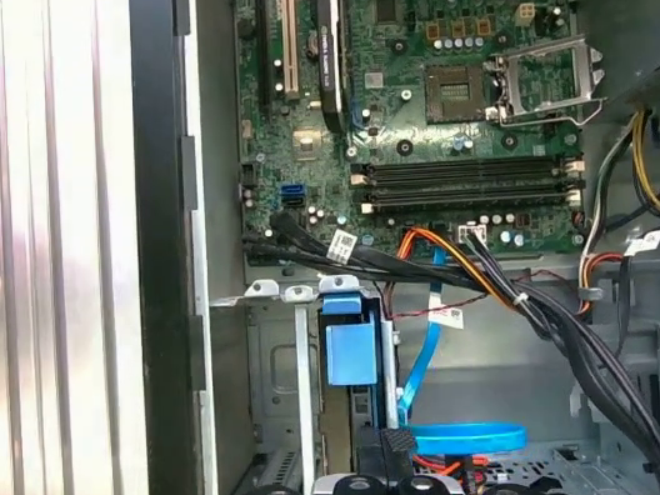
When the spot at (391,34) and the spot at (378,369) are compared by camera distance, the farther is the spot at (391,34).
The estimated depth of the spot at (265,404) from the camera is 36.8 centimeters.
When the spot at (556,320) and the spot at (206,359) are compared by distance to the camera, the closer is the spot at (206,359).
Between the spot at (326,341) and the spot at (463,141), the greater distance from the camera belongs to the spot at (463,141).
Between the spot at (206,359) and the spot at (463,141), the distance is 23.5 centimeters.
